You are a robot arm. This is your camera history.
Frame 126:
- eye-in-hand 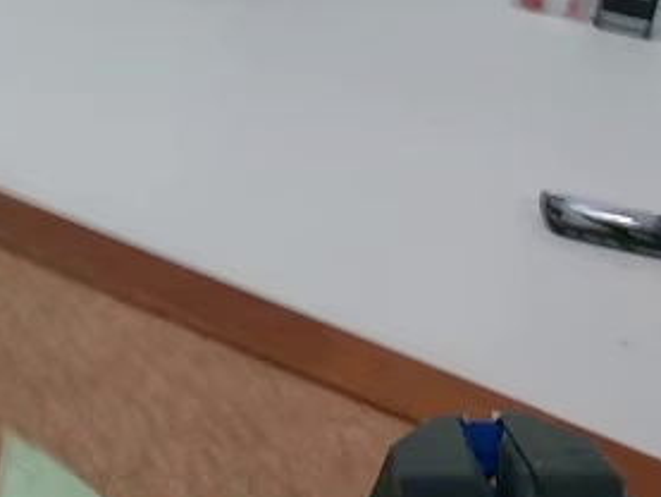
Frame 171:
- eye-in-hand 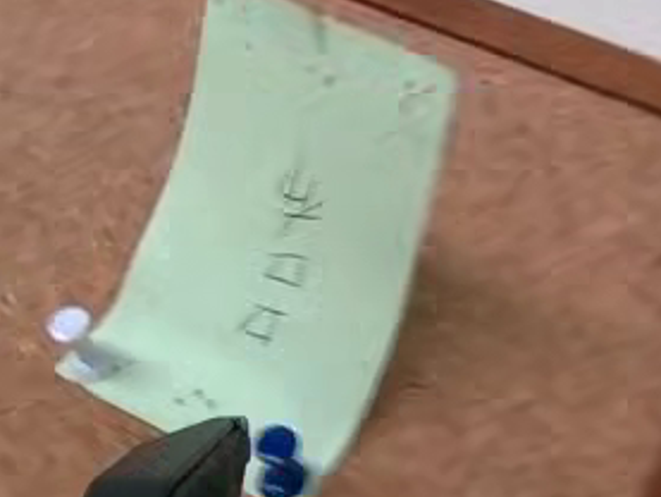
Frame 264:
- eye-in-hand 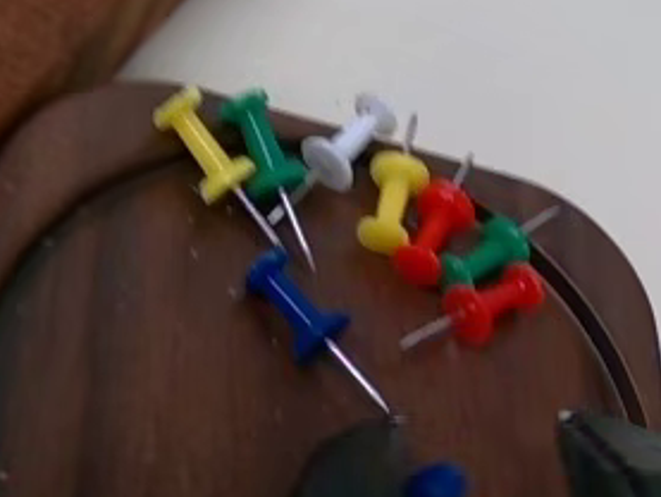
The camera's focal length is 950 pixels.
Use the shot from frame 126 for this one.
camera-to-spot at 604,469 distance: 7.6cm
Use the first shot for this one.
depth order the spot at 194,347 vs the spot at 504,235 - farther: The spot at 504,235
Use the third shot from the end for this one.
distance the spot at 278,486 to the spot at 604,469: 11.9cm
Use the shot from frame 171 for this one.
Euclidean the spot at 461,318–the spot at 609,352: 2.7cm
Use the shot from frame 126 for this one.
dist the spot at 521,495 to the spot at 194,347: 15.3cm
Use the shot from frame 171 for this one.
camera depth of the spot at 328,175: 15.3cm
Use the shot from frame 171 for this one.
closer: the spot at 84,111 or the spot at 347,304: The spot at 347,304
